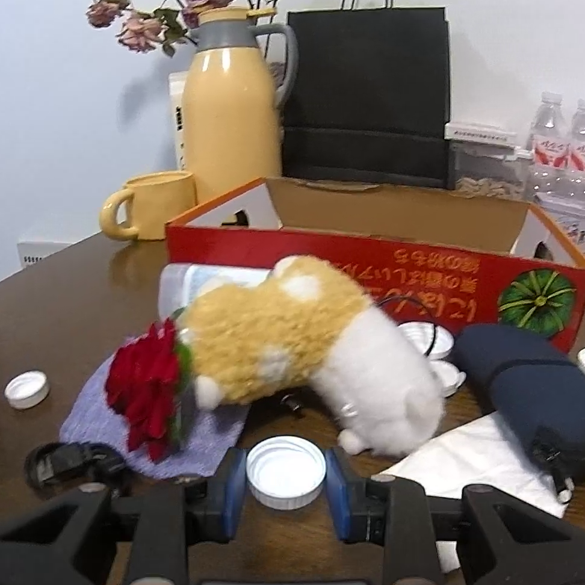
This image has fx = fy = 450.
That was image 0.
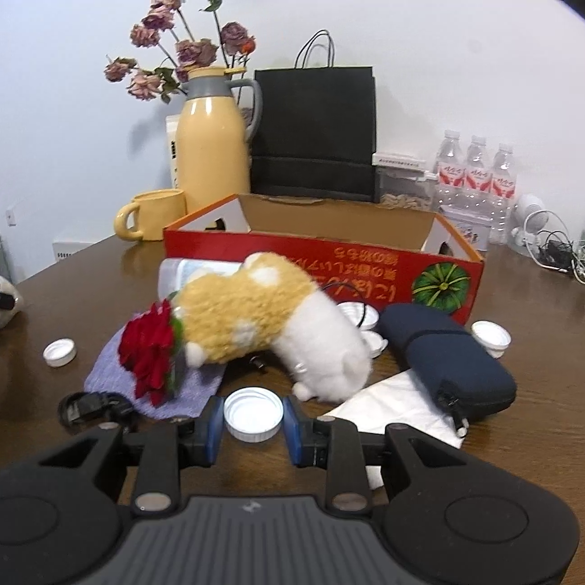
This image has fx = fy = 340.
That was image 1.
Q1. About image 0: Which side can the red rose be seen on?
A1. left

